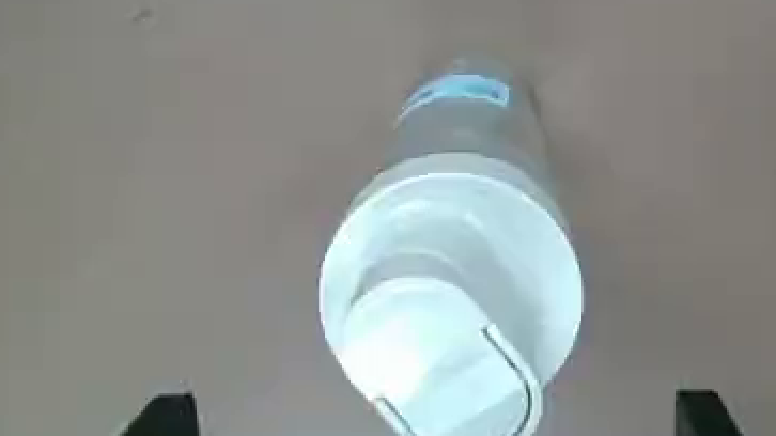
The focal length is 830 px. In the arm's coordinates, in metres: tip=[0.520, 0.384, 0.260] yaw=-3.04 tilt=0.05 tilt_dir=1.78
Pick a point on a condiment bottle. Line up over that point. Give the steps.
Condiment bottle: at (452, 300)
Where the gripper would land: (444, 400)
Offset right in the picture ≈ 0.001 m
Offset up in the picture ≈ 0.020 m
Picture right, in the arm's axes = (cos(yaw), sin(yaw)) = (cos(-3.04), sin(-3.04)) = (-0.995, -0.101)
Picture up, in the arm's axes = (-sin(yaw), cos(yaw)) = (0.101, -0.995)
Move = offset right × picture right + offset up × picture up = 0.001 × (-0.995, -0.101) + 0.020 × (0.101, -0.995) = (0.001, -0.020) m
New position = tip + move = (0.520, 0.384) + (0.001, -0.020) = (0.521, 0.364) m
Length of the move = √(0.001² + (-0.020)²) = 0.02002 m
Lined up before moving (within 0.02 m)? 0.02002 ≥ 0.02, so no
